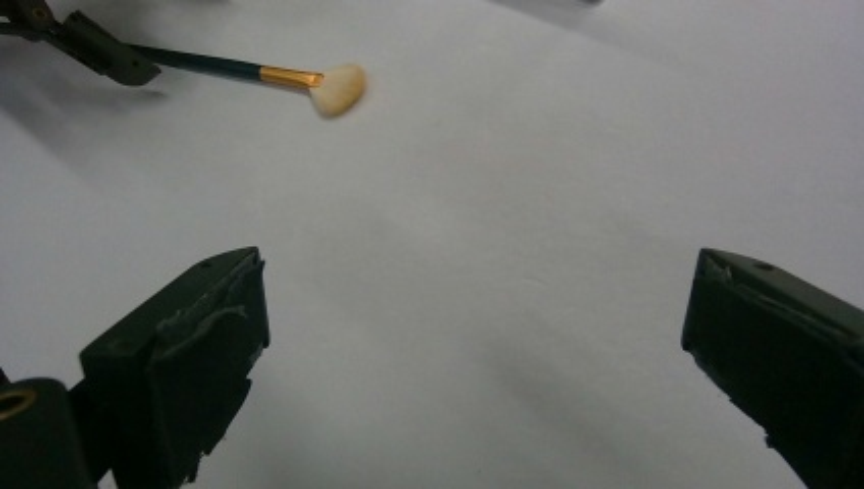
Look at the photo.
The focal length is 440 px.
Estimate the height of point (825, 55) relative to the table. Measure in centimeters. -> 0.0
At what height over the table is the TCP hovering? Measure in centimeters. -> 5.6
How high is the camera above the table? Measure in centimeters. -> 16.1
